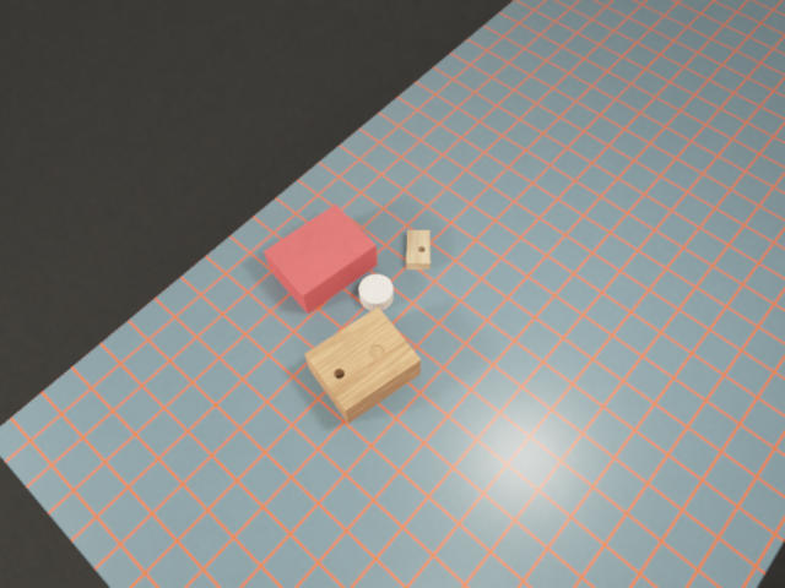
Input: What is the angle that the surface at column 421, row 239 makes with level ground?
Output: 0°
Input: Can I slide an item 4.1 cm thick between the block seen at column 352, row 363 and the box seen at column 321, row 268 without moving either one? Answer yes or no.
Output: yes
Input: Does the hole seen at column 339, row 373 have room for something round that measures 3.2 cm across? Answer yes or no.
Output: no
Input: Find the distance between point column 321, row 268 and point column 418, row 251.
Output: 15.7 cm
